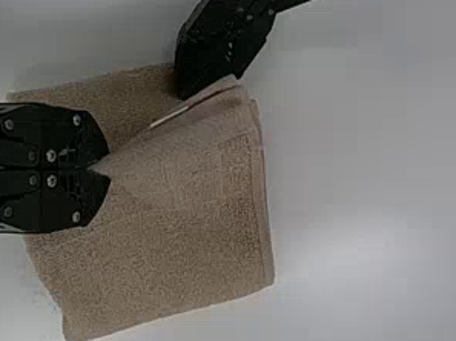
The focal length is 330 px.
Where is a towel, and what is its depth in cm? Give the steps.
Pixel: (175, 244)
Edge pixels: (121, 73), (169, 315)
Apparent size = √((169 − 121)² + (315 − 73)²) = 247 px
Physical size ≈ 20.9 cm
Depth = focal length × physical size ÷ apparent size = 330 × 20.9 ÷ 247 = 27.9 cm
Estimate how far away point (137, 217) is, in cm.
25.4
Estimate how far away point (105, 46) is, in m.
0.26
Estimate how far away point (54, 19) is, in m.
0.25
